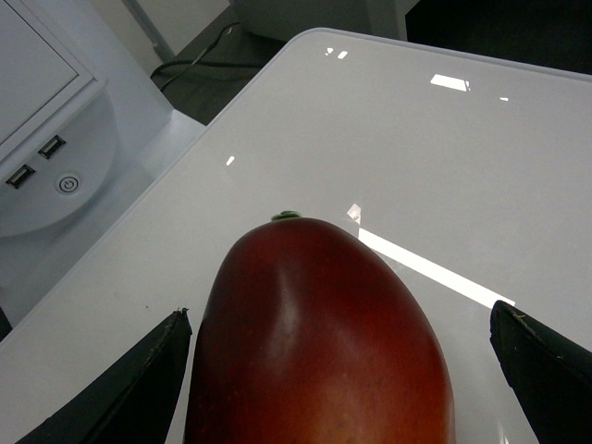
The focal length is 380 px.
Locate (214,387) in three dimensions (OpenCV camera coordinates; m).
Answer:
(-0.019, 0.033, 0.079)

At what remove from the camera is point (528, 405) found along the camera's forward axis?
0.085 m

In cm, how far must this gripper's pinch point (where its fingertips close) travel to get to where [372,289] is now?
1.9

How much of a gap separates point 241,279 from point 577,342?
3.63 inches

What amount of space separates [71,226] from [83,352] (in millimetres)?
81

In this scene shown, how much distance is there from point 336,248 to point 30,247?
7.98 inches

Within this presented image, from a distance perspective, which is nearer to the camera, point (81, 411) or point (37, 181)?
point (81, 411)

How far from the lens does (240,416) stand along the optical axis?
2.78 inches

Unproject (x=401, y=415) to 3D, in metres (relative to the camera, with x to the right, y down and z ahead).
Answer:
(0.018, 0.034, 0.068)

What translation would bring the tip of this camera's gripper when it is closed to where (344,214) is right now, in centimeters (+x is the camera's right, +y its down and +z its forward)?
(0.9, -2.9, 5.8)

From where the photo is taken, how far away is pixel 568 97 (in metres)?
0.163

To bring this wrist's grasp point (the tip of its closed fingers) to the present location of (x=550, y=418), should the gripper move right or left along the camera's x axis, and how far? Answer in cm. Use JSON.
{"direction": "right", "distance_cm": 4.3}

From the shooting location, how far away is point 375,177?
167 mm

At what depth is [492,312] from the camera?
9.9cm

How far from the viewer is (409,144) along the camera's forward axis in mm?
179

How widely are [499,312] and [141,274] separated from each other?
0.160m

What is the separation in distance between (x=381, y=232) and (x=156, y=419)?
0.365 feet

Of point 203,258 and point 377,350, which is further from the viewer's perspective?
point 203,258

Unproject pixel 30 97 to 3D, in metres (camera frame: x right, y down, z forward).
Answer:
(-0.127, -0.062, 0.173)

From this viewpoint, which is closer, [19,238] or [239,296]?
[239,296]

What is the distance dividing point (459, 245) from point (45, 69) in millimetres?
204

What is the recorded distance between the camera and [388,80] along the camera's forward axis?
207 millimetres

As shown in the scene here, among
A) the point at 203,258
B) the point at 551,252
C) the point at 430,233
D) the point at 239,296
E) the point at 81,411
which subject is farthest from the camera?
the point at 203,258

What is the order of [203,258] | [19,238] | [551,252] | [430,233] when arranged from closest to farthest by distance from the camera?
[551,252], [430,233], [203,258], [19,238]

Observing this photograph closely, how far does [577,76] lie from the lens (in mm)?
165

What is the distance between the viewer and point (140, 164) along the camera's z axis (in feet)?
0.714

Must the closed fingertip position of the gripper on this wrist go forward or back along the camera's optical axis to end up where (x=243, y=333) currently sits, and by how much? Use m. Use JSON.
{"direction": "back", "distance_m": 0.019}
